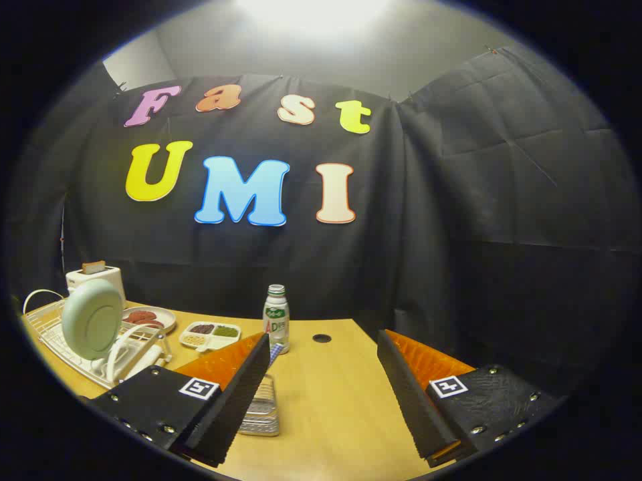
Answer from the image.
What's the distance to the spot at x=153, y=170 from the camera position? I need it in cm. 67.2
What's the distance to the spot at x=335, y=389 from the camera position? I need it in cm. 30.7
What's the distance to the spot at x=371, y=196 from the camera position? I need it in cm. 94.2
